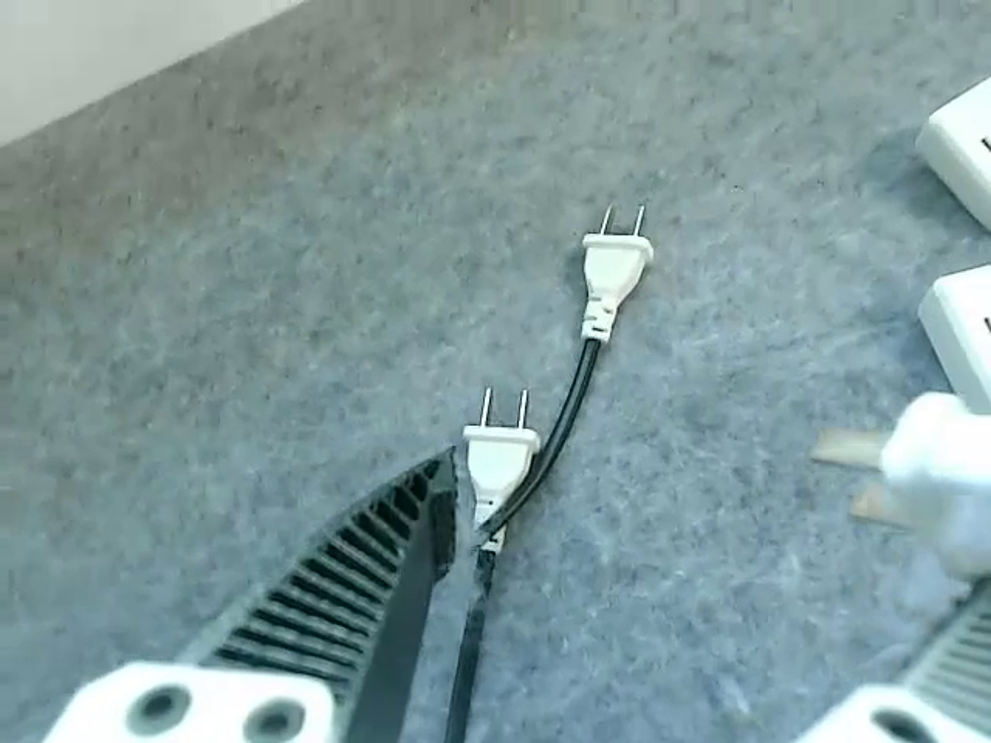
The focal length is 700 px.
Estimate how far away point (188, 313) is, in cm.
31.8
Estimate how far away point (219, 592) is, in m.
0.253
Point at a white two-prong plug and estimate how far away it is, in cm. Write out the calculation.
Pixel: (500, 449)
Opposite edges: (468, 459), (537, 450)
Apparent size = √((537 - 468)² + (459 - 450)²) = 70 px
Real size ≈ 2.4 cm
Depth = focal length × real size / apparent size = 700 × 2.4 / 70 = 24.0 cm
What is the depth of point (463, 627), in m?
0.223
